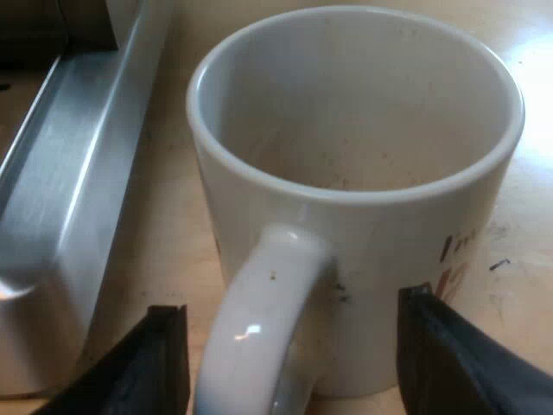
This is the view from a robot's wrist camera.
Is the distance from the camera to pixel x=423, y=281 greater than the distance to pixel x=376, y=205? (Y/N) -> Y
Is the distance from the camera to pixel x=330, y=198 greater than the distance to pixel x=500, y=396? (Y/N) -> Y
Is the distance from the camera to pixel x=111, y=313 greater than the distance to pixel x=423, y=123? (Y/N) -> Y
